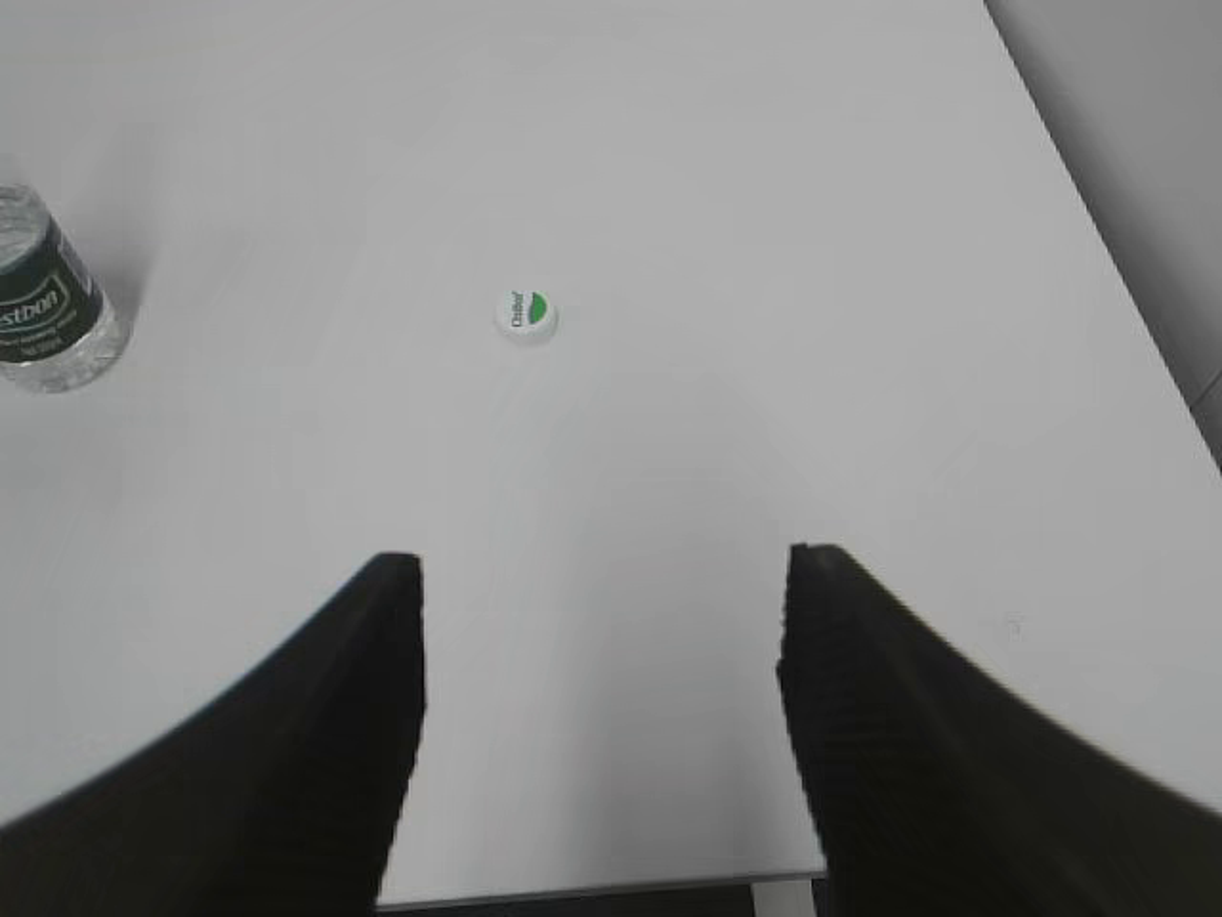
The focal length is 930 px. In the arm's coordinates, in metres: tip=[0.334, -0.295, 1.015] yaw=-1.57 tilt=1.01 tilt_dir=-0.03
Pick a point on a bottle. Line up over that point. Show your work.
Bottle: at (62, 329)
Spot straight below the gripper: (563, 892)
Gap right in the image ≈ -0.230 m
Gap up in the image ≈ 0.232 m
Image right, in the arm's axes = (cos(yaw), sin(yaw)) = (cos(-1.57), sin(-1.57)) = (0.001, -1.000)
Image up, in the arm's axes = (-sin(yaw), cos(yaw)) = (1.000, 0.001)
Move = gap right × image right + gap up × image up = -0.230 × (0.001, -1.000) + 0.232 × (1.000, 0.001) = (0.232, 0.230) m
New position = tip + move = (0.334, -0.295) + (0.232, 0.230) = (0.566, -0.065) m
Length of the move = √(0.232² + 0.230²) = 0.327 m
Lined up already (within 0.02 m)? 0.327 ≥ 0.02, so no
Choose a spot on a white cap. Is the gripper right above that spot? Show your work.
White cap: at (527, 316)
Spot straight below the gripper: (563, 892)
Gap right in the image ≈ -0.021 m
Gap up in the image ≈ 0.260 m
Image right, in the arm's axes = (cos(yaw), sin(yaw)) = (cos(-1.57), sin(-1.57)) = (0.001, -1.000)
Image up, in the arm's axes = (-sin(yaw), cos(yaw)) = (1.000, 0.001)
Move = gap right × image right + gap up × image up = -0.021 × (0.001, -1.000) + 0.260 × (1.000, 0.001) = (0.260, 0.021) m
New position = tip + move = (0.334, -0.295) + (0.260, 0.021) = (0.594, -0.274) m
Length of the move = √(0.260² + 0.021²) = 0.261 m
Lined up (within 0.02 m)? 0.261 ≥ 0.02, so no
